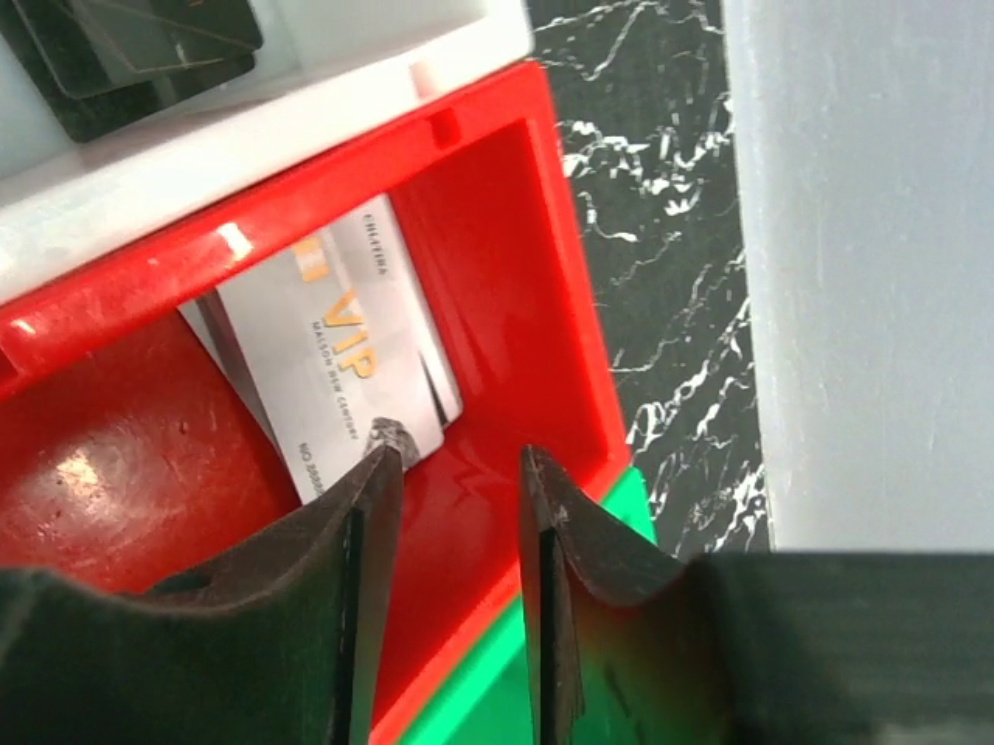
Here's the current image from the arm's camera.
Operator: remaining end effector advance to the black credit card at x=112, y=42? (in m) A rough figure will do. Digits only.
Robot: 0.08
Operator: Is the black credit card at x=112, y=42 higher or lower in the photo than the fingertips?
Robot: higher
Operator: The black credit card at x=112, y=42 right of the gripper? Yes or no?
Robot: no
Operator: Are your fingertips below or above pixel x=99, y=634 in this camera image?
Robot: above
